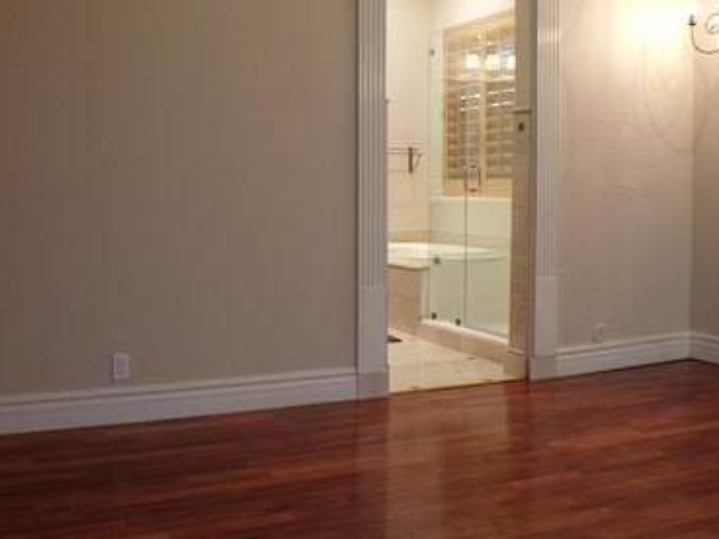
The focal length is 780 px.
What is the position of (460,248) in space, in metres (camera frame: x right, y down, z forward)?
(0.78, -0.17, 6.23)

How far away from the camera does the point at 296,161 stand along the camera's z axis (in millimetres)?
3881

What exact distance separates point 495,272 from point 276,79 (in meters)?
2.56

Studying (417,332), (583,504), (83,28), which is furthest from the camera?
(417,332)

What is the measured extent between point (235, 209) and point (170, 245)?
0.36 m

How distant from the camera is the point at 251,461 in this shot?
3.18 metres

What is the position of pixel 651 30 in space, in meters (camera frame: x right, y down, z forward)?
(1.81, -1.50, 4.92)

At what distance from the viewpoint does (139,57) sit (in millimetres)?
3495

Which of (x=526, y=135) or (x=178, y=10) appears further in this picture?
(x=526, y=135)

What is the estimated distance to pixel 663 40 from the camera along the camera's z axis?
4970mm

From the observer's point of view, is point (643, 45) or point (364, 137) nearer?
point (364, 137)

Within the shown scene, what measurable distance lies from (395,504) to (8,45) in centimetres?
247

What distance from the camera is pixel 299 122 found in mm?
3872

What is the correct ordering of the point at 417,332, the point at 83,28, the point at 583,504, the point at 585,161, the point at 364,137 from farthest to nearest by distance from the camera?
the point at 417,332, the point at 585,161, the point at 364,137, the point at 83,28, the point at 583,504

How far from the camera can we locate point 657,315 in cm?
515

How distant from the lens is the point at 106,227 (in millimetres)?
3500

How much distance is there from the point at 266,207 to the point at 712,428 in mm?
2330

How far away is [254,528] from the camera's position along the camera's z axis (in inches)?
101

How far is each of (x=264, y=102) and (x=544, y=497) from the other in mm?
2165

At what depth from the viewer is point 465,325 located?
5666 millimetres

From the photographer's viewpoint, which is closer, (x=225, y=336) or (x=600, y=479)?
(x=600, y=479)

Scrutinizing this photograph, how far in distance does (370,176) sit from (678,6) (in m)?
2.50

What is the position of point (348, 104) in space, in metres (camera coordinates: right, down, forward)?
(-0.06, -0.85, 3.98)
